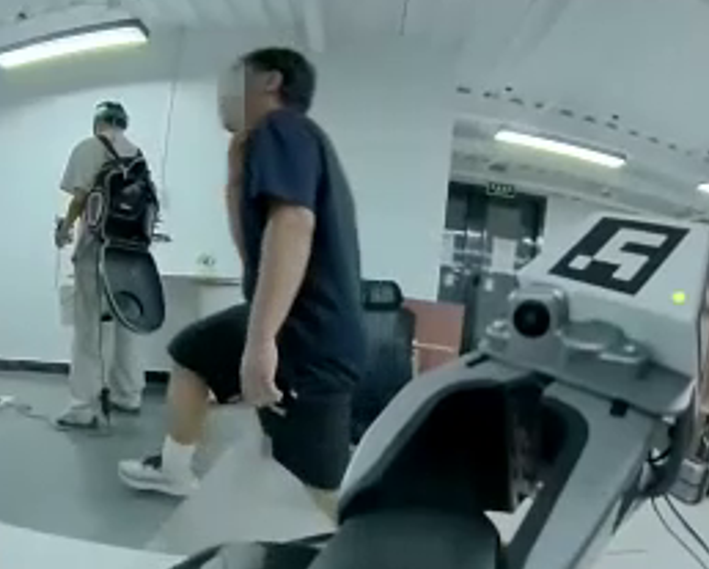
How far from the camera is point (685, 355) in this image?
138 mm

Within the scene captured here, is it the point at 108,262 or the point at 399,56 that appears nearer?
the point at 108,262

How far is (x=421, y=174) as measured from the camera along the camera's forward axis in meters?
2.940

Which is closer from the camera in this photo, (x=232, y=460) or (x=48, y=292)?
(x=232, y=460)

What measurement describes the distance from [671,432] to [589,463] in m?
0.058

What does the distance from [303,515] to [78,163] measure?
1.993 m

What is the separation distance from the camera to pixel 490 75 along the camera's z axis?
10.831ft

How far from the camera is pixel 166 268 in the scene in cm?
286.9

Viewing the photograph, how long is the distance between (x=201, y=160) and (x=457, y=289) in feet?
12.187

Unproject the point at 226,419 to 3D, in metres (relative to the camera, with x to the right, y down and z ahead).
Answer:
(-0.713, 0.712, 2.136)

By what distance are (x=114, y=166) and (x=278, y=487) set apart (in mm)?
1753

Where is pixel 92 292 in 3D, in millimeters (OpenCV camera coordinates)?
(-1246, -13, 1840)

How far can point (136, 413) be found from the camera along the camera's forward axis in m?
2.063

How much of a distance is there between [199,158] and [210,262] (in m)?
0.740

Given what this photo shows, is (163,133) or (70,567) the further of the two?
(163,133)

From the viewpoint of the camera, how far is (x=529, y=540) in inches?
3.90

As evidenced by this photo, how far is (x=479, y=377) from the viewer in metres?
0.185

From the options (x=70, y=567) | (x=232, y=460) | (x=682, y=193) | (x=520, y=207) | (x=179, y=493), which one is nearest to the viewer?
(x=70, y=567)

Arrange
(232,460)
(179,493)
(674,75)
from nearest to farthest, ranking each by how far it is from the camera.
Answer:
(179,493), (232,460), (674,75)

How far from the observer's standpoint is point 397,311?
7.447 ft

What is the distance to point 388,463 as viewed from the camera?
152mm

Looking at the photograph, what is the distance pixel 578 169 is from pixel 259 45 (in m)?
3.416

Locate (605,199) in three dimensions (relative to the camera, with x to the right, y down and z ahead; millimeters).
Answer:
(3121, -1216, 4845)
